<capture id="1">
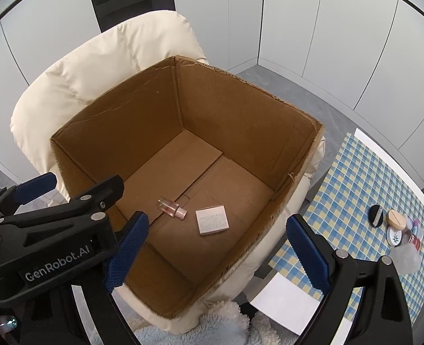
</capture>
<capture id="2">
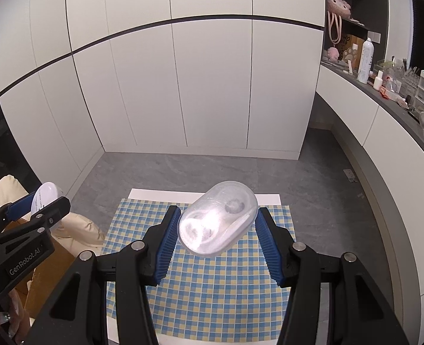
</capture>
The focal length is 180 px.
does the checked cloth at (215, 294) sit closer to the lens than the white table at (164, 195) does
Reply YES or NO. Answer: YES.
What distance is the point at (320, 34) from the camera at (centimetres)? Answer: Approx. 69.2 centimeters.
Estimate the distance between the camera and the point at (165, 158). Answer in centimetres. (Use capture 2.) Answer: Approx. 146.7 centimeters.
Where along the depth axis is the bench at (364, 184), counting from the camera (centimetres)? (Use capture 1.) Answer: Approx. 32.7 centimeters.
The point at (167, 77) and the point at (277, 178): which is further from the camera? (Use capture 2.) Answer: The point at (277, 178).
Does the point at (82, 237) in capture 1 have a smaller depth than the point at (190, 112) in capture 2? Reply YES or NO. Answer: YES.
